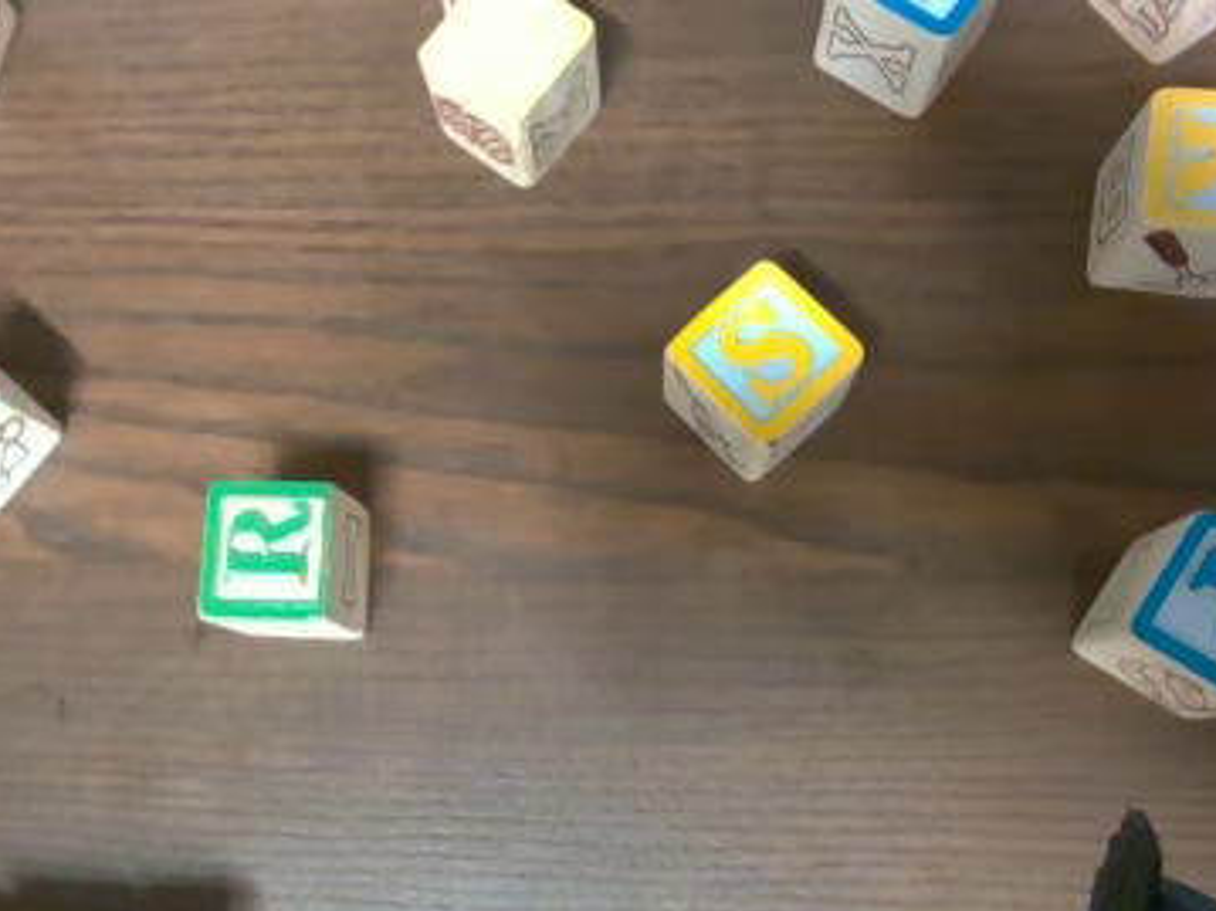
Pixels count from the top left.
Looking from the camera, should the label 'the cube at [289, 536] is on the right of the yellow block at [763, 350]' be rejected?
yes

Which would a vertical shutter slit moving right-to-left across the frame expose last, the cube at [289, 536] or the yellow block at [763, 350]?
the cube

